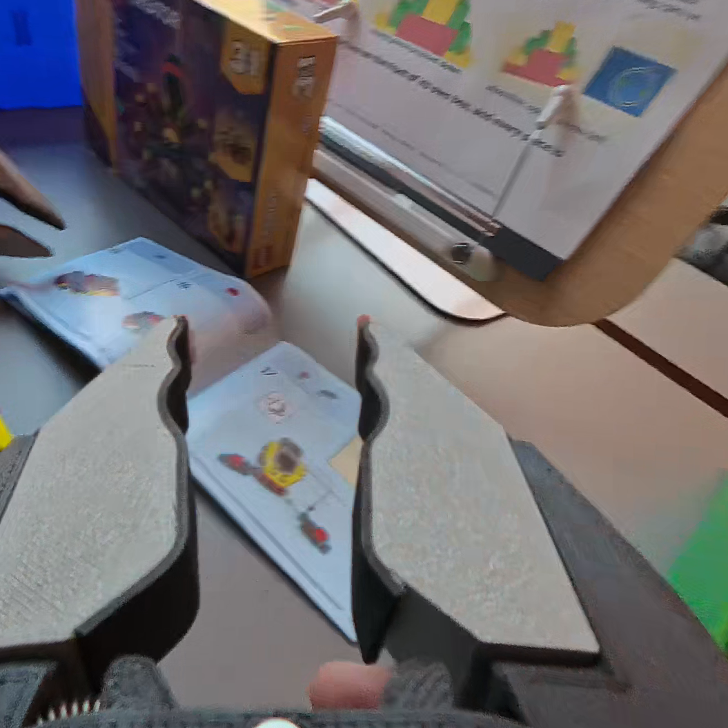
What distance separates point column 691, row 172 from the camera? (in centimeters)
28.3 centimeters
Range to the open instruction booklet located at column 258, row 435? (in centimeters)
26.6 centimeters
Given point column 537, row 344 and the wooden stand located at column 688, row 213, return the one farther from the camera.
point column 537, row 344
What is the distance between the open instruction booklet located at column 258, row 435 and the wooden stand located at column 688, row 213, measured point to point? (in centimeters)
22.3 centimeters
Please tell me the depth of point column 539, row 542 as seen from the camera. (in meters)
0.080 meters
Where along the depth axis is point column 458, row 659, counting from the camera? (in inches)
2.6 inches
